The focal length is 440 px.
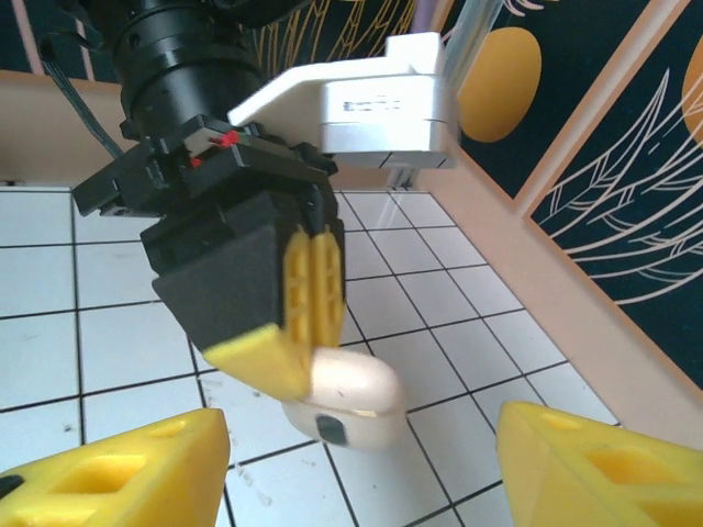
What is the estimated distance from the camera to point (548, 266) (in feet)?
2.120

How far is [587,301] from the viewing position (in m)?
0.598

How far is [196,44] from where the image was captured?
0.166 metres

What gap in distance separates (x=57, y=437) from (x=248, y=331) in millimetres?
314

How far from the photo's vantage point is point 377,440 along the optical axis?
0.550 ft

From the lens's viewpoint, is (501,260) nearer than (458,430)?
No

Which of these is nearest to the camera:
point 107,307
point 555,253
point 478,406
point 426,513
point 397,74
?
point 397,74

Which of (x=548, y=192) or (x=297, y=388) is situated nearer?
(x=297, y=388)

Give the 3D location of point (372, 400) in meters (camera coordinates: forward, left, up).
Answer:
(0.161, -0.008, -0.049)

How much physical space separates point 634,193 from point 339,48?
0.460 metres

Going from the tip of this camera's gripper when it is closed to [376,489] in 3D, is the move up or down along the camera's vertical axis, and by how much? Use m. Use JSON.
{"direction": "down", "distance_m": 0.174}

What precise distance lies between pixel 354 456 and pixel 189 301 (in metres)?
0.322

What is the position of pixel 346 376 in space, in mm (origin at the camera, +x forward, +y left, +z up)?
(161, 2, -40)

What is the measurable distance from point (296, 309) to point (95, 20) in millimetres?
150

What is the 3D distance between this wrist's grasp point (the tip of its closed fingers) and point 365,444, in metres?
0.083

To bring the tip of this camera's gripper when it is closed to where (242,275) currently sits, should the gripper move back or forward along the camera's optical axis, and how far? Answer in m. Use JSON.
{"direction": "forward", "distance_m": 0.057}

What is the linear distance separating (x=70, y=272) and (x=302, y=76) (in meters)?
0.445

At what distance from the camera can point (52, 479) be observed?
0.063 m

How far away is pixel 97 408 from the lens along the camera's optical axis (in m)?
0.379

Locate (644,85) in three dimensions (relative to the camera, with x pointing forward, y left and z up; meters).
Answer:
(0.517, -0.353, 0.220)

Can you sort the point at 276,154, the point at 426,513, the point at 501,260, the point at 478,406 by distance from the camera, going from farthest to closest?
1. the point at 501,260
2. the point at 478,406
3. the point at 426,513
4. the point at 276,154

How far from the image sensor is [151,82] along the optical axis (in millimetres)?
163

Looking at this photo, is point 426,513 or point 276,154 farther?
point 426,513

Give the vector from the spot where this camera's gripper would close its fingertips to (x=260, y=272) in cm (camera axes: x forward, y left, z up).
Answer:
(5.5, 3.3, 3.3)

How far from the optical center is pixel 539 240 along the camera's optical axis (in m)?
0.656

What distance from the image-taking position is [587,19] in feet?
1.864

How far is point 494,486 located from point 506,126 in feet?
1.721
